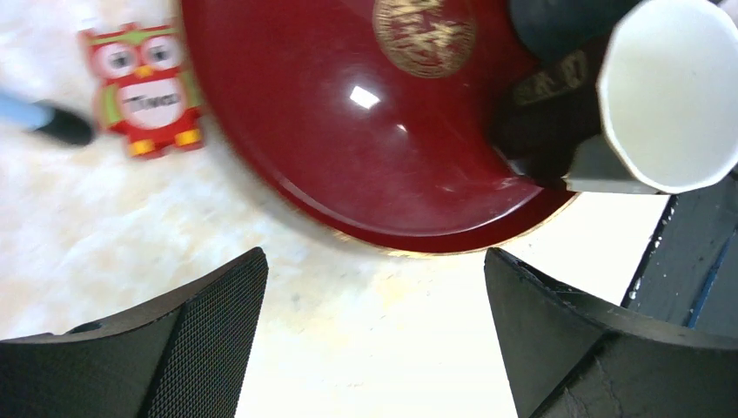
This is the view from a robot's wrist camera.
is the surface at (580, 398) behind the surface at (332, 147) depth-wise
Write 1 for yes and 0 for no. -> 0
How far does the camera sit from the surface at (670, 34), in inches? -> about 6.2 inches
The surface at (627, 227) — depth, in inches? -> about 11.6 inches
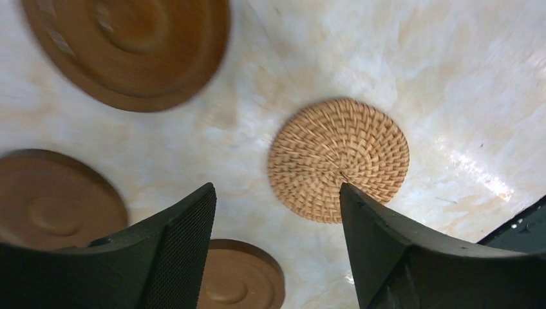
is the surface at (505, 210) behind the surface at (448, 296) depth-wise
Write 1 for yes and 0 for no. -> 1
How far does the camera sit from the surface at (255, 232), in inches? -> about 9.1 inches
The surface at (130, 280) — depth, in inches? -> about 2.5 inches
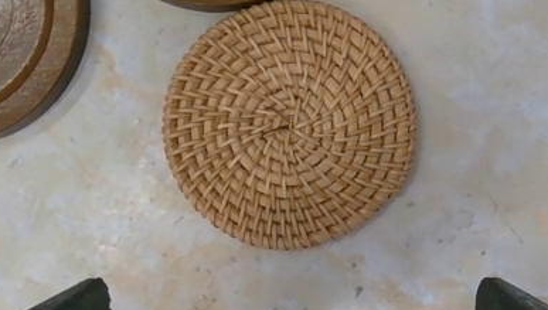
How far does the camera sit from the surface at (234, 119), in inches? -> about 9.7 inches
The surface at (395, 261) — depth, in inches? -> about 9.7 inches
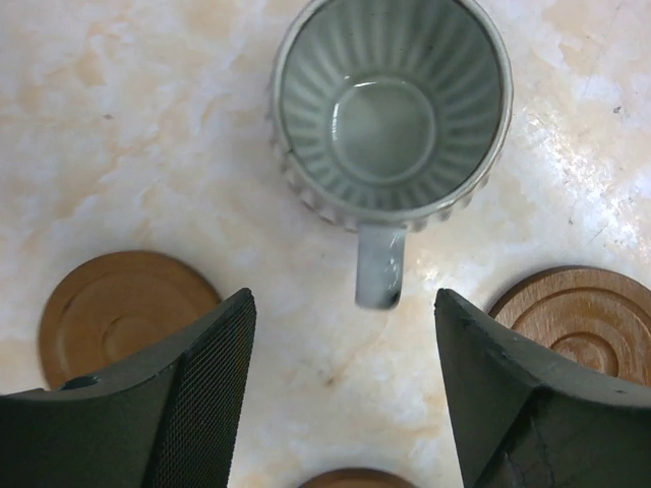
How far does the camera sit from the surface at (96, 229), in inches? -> about 10.0 inches
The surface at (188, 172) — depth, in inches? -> about 9.7 inches
